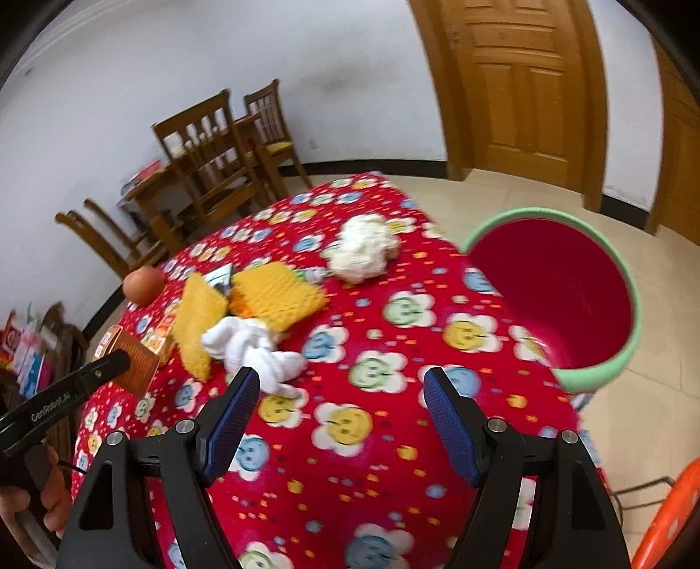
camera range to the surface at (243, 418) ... 9.1 centimeters
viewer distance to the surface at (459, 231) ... 115.3 centimeters
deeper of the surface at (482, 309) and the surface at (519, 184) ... the surface at (519, 184)
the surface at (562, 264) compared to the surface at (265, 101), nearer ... the surface at (562, 264)
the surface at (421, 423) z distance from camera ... 14.7 centimeters
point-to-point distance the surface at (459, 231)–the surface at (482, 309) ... 110.5 centimeters
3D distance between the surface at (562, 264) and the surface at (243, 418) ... 41.4 centimeters
